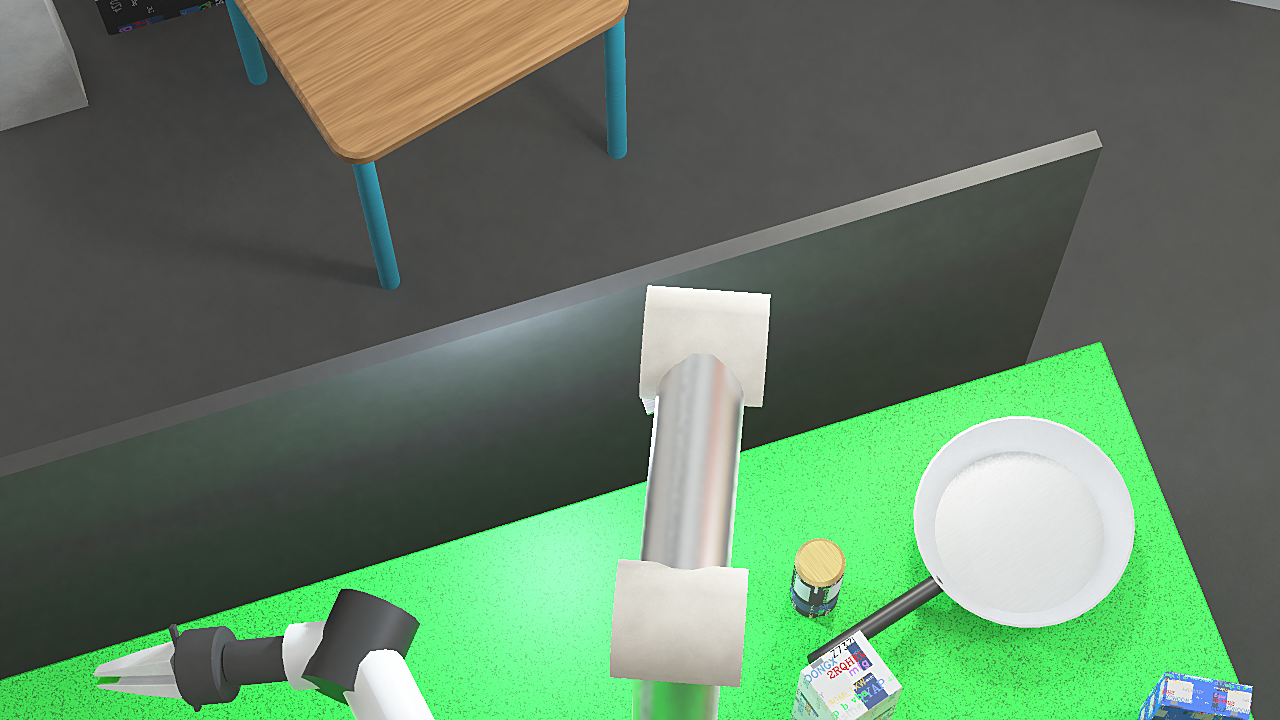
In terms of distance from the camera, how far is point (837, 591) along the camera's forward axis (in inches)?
118.68

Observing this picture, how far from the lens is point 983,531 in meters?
3.111

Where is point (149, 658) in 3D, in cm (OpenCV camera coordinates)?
(-49.8, 30.3, 287.4)

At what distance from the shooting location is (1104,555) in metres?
3.096

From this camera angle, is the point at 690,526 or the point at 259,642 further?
the point at 259,642

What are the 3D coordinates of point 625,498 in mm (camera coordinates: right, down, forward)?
(-16, 153, 3130)

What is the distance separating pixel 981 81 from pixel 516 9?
809mm

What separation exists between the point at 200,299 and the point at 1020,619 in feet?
4.767

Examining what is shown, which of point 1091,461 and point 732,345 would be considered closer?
point 732,345

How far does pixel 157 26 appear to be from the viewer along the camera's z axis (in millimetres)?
4159

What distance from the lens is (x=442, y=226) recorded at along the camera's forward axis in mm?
4046

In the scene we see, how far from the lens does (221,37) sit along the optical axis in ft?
13.624

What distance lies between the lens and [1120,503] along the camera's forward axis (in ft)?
10.140

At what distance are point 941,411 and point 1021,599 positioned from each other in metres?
0.232

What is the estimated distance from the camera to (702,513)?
2467mm

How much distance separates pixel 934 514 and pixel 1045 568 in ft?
0.440

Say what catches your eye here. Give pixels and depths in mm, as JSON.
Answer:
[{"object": "can", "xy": [817, 578], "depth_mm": 2958}]
